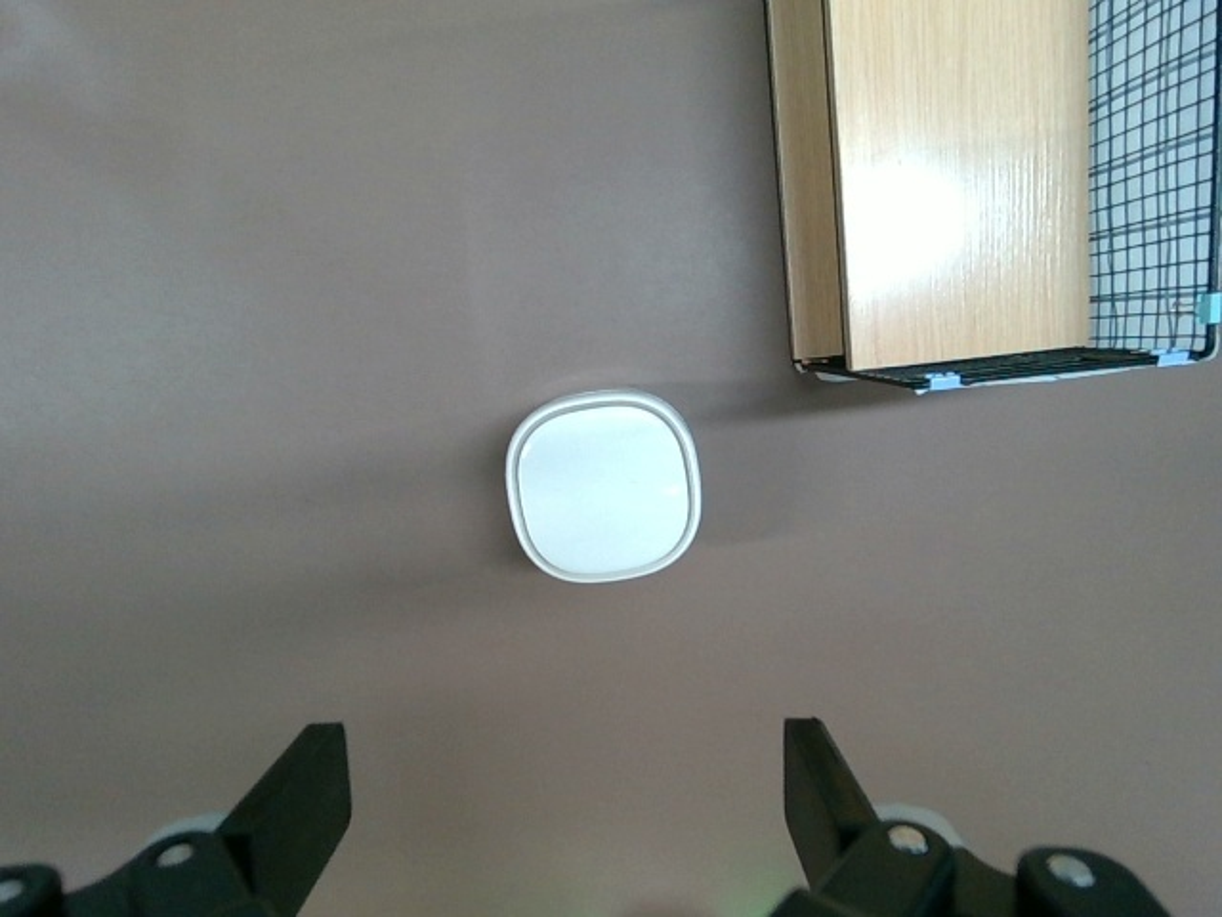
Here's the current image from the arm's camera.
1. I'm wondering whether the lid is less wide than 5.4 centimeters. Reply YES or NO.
NO.
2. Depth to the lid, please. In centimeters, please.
50.3
